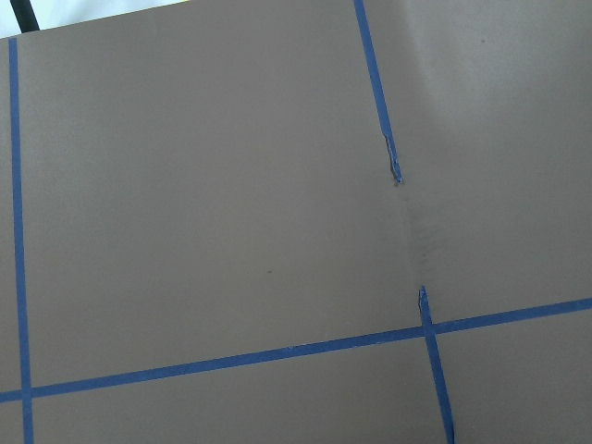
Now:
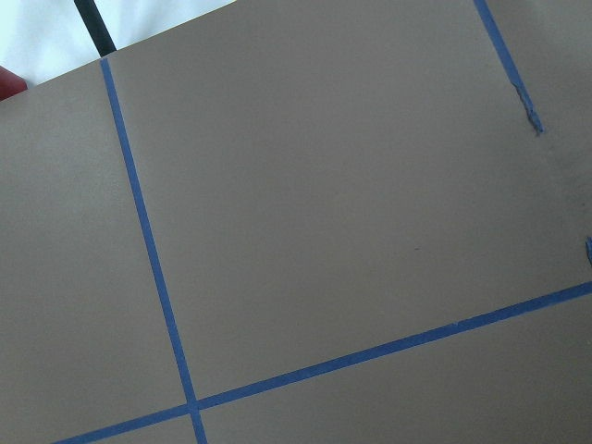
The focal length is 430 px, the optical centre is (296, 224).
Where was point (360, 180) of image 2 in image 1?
[230, 198]
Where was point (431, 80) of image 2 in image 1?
[313, 117]
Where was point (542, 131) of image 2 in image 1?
[400, 182]
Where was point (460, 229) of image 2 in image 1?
[311, 260]
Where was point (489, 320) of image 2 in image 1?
[321, 349]
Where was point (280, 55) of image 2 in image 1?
[181, 67]
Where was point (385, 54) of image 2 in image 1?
[276, 85]
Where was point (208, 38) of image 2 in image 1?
[117, 37]
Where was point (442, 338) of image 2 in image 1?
[275, 360]
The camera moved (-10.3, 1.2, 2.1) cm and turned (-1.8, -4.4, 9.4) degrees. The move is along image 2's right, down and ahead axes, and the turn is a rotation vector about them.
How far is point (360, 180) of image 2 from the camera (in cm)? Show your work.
Same point in image 1: (230, 198)
Lens distortion: small
Without the rotation = (230, 198) rotated by (1.8, 4.4, -9.4) degrees = (259, 193)
Parallax in x = 259 - 360 = -101 px
Pixels from centre = 259 - 296 = -37 px
Depth = (focal length · move right - pixels from centre · move ahead) / parallax = (430 · (-10.3) - (-37) · 2.1) / (-101) = (-4429 - (-77.7)) / (-101) = -4351.3 / (-101) = 43.1 cm
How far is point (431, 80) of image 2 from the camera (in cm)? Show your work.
Same point in image 1: (313, 117)
Lens distortion: small
Without the rotation = (313, 117) rotated by (1.8, 4.4, -9.4) degrees = (327, 98)
Parallax in x = 327 - 431 = -104 px
Pixels from centre = 327 - 296 = 31 px
Depth = (focal length · move right - pixels from centre · move ahead) / parallax = (430 · (-10.3) - 31 · 2.1) / (-104) = (-4429 - 65.1) / (-104) = -4494.1 / (-104) = 43.2 cm
